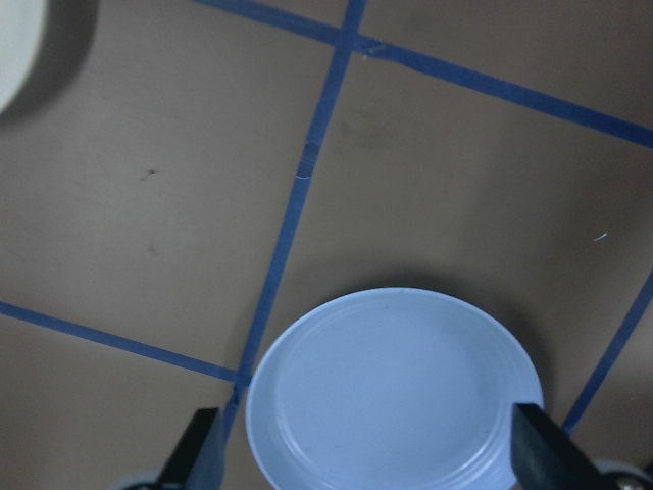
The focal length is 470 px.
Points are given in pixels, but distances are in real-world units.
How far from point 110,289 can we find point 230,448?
0.150 meters

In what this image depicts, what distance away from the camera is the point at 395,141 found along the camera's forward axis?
0.936 ft

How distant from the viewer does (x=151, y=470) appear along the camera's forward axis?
1.216ft

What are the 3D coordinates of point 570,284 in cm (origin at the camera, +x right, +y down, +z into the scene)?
(15.6, 2.8, 30.8)

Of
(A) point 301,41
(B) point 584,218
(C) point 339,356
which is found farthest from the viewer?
(C) point 339,356

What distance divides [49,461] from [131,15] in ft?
1.116

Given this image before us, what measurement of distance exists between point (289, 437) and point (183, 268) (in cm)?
15.0

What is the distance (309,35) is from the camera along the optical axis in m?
0.269

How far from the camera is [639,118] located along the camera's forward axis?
275mm

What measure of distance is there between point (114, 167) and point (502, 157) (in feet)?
0.790

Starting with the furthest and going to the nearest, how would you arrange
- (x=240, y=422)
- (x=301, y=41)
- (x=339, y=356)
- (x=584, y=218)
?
(x=240, y=422) > (x=339, y=356) > (x=584, y=218) > (x=301, y=41)

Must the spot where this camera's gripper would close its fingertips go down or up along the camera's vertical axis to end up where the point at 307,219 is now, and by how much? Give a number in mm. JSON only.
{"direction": "up", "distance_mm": 74}

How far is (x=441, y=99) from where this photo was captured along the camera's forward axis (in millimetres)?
277

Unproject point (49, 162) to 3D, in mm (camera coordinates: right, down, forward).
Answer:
(-180, -50, 298)

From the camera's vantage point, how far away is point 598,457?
34.9 cm

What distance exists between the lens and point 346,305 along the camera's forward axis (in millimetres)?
315

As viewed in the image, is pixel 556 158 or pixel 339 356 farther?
pixel 339 356

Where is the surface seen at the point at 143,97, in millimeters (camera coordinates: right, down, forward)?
(-114, -87, 284)

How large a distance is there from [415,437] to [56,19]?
14.21 inches

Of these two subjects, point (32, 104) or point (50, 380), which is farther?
point (50, 380)

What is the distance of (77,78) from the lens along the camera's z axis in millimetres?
282

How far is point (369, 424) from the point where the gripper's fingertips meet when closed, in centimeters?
20.2

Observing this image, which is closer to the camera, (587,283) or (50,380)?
(587,283)

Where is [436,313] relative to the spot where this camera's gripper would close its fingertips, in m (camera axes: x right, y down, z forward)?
(0.058, -0.012, 0.154)

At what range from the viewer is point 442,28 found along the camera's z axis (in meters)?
0.265

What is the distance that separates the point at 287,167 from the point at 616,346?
253 mm

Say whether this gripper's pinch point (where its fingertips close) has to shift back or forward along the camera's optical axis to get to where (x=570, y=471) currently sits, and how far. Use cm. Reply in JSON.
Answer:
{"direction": "back", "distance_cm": 4.9}
